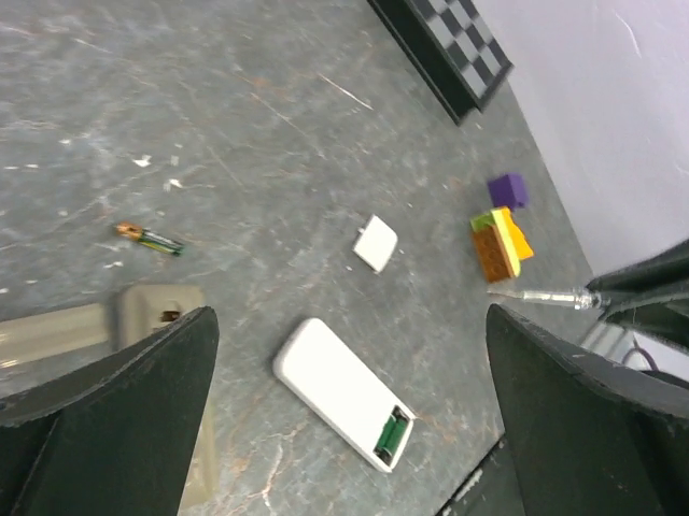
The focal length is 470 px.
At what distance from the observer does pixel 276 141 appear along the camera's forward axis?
0.400 metres

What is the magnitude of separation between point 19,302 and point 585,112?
730mm

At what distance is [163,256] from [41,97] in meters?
0.123

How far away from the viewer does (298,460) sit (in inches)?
13.10

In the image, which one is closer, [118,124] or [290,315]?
[118,124]

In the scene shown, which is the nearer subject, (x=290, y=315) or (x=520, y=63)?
(x=290, y=315)

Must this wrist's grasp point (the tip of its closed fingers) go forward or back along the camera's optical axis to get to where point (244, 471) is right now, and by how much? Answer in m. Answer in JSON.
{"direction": "forward", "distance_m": 0.158}

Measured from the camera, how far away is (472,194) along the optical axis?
0.567 m

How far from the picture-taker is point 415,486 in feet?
1.280

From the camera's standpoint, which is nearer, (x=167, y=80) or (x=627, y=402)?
(x=627, y=402)

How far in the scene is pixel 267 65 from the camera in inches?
16.48

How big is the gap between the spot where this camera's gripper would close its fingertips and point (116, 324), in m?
0.196

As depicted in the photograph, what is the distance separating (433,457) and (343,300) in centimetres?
16.3

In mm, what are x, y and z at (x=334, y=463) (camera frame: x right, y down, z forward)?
(-8, 155, 349)

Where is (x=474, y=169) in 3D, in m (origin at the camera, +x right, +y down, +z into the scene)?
(0.164, -0.112, 0.585)

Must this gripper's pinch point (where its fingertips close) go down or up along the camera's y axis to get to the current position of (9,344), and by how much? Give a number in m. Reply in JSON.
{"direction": "down", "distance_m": 0.027}

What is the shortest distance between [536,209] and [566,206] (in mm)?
113

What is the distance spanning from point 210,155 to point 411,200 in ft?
0.723

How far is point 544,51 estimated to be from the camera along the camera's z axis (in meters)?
0.697

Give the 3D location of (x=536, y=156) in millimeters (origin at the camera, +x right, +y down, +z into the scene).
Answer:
(297, -157, 709)

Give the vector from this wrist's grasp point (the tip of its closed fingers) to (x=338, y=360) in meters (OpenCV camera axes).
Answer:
(-0.006, 0.060, 0.207)

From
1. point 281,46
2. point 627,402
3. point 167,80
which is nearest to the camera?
point 627,402

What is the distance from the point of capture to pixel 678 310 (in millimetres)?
264

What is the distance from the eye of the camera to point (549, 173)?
2.440 feet

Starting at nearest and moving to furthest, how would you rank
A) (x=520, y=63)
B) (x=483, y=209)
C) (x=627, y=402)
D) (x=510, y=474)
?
(x=627, y=402) < (x=510, y=474) < (x=483, y=209) < (x=520, y=63)

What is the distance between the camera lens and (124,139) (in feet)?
1.050

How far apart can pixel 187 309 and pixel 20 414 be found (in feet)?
0.750
